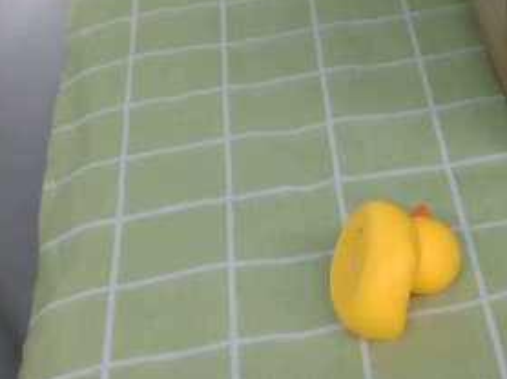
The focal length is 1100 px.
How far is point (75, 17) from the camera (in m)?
0.607
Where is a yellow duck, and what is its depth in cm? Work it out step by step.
Location: (394, 254)
Edges: (335, 314), (431, 219)
Size in pixels = sqrt((431 - 335)**2 + (314 - 219)**2) = 135 px
Real size ~ 5.1 cm
Distance from the camera = focal length * real size / size in pixels = 1100 * 5.1 / 135 = 41.6 cm
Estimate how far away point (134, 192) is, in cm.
48.8
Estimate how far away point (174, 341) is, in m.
0.417
